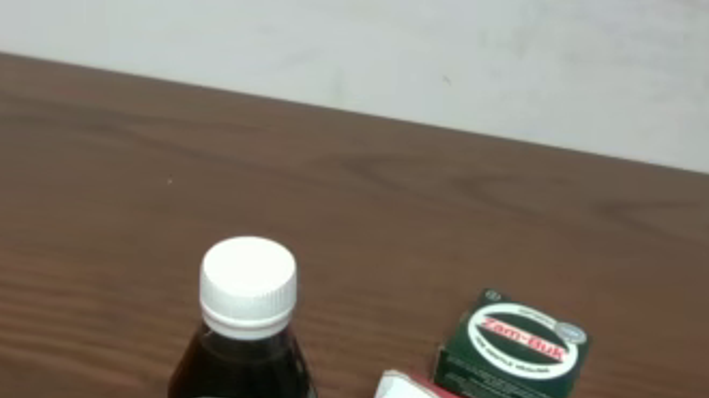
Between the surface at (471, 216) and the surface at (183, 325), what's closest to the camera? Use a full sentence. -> Measured from the camera, the closer of the surface at (471, 216) and the surface at (183, 325) is the surface at (183, 325).
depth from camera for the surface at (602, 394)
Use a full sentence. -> The surface at (602, 394) lies at roughly 34.7 cm from the camera.
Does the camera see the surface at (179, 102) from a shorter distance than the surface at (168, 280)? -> no
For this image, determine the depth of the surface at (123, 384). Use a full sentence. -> From the viewpoint of this photo, the surface at (123, 384) is 32.1 cm away.
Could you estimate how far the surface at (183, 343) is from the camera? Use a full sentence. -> The z-distance from the camera to the surface at (183, 343) is 34.8 cm.
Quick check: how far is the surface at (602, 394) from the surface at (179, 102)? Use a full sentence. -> Measured point to point, the surface at (602, 394) and the surface at (179, 102) are 40.8 cm apart.
